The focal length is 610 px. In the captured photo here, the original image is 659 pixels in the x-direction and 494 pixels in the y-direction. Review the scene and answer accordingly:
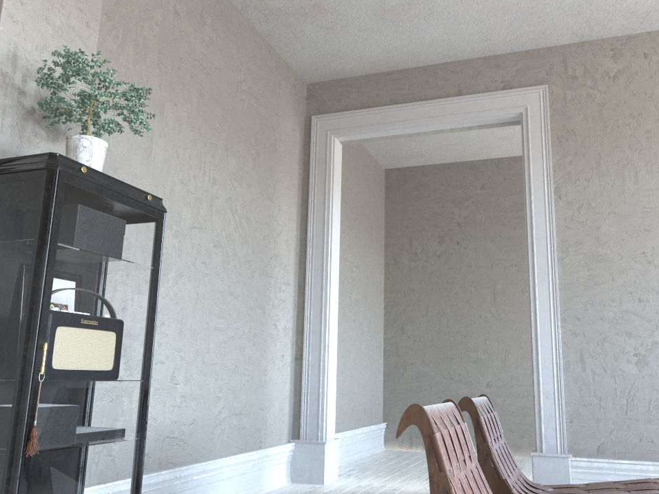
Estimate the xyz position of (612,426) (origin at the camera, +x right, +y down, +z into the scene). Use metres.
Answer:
(1.86, 1.19, 3.93)

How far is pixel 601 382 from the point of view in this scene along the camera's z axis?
4.01 metres

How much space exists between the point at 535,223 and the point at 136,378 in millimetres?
3118

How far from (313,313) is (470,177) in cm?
312

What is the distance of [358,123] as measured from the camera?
5075 millimetres

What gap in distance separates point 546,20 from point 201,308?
3107 millimetres

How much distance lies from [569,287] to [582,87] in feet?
4.94

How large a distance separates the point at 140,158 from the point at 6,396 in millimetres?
1713

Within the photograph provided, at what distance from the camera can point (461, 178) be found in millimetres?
7104

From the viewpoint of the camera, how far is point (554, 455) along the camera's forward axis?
3972 millimetres

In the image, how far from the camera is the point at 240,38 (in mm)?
4333

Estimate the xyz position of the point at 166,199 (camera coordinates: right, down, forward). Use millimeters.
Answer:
(-909, -266, 3465)

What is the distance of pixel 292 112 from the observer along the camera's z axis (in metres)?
5.08

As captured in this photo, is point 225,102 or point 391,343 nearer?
point 225,102

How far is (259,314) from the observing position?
438 cm

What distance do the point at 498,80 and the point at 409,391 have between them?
143 inches

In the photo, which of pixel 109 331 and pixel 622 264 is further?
pixel 622 264

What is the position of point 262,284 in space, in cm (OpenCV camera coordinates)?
(-48, 27, 444)

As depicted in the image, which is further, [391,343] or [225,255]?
[391,343]

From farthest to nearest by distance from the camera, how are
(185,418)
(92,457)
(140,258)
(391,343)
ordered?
(391,343) > (185,418) > (140,258) > (92,457)

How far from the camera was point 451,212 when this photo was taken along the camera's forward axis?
7070mm

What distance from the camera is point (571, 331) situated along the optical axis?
4.15m

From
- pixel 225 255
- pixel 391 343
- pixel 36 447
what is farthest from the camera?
pixel 391 343
